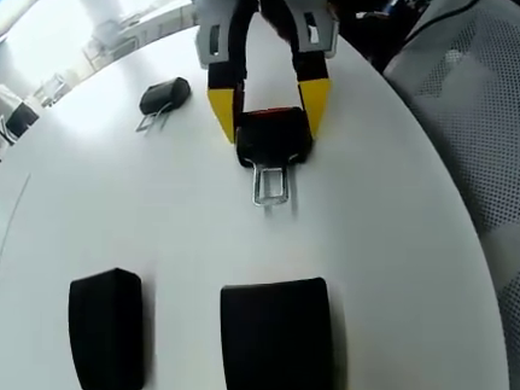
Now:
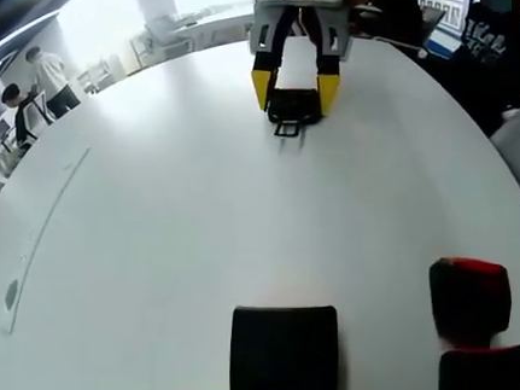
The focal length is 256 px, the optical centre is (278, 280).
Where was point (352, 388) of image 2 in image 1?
[155, 340]
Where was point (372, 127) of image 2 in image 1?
hidden
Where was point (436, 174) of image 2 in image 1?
hidden
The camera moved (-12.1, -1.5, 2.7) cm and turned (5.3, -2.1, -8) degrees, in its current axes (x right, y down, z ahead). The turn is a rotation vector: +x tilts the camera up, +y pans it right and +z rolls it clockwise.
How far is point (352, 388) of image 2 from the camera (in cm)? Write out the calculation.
Match in image 1: (155, 340)
Lens distortion: too large to triangulate
Depth ≈ 12.5 cm
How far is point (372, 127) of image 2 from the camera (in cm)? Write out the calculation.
Match in image 1: hidden, so can't triangulate
Depth ≈ 20.4 cm
